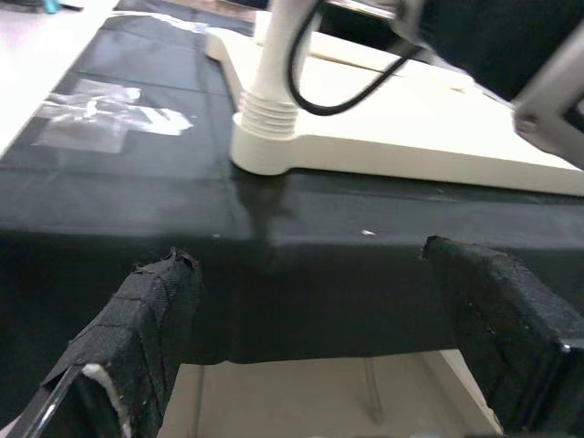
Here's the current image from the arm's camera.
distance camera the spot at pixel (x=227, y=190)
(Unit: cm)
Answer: approx. 28.9 centimetres
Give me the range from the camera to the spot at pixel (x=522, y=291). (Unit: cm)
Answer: approx. 7.1 centimetres
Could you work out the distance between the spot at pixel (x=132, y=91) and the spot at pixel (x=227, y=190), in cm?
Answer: approx. 18.1 centimetres
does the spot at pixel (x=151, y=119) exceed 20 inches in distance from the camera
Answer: no
